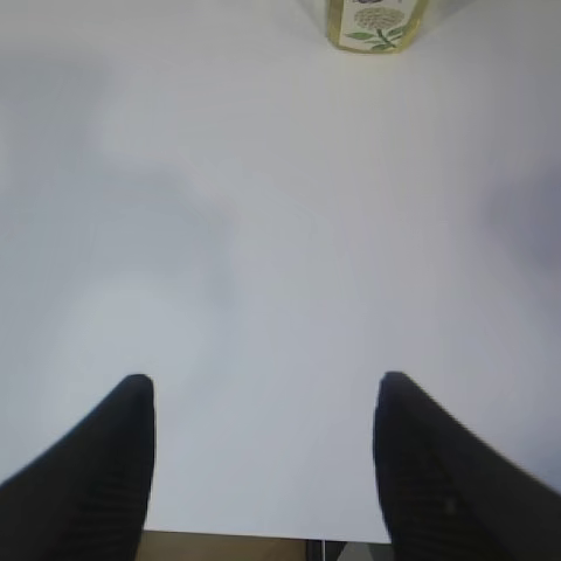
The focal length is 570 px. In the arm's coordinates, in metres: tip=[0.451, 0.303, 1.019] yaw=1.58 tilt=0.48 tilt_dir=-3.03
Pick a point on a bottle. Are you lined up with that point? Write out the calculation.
Bottle: at (362, 26)
Going straight down, the gripper lands at: (277, 355)
Offset right in the picture ≈ 0.051 m
Offset up in the picture ≈ 0.201 m
Picture right, in the arm's axes = (cos(yaw), sin(yaw)) = (cos(1.58), sin(1.58)) = (-0.009, 1.000)
Picture up, in the arm's axes = (-sin(yaw), cos(yaw)) = (-1.000, -0.009)
Move = offset right * picture right + offset up * picture up = 0.051 * (-0.009, 1.000) + 0.201 * (-1.000, -0.009) = (-0.201, 0.049) m
Target = tip + move = (0.451, 0.303) + (-0.201, 0.049) = (0.250, 0.352) m
Length of the move = sqrt((-0.201)^2 + 0.049^2) = 0.207 m
Lined up (within 0.02 m)? 0.207 >= 0.02, so no
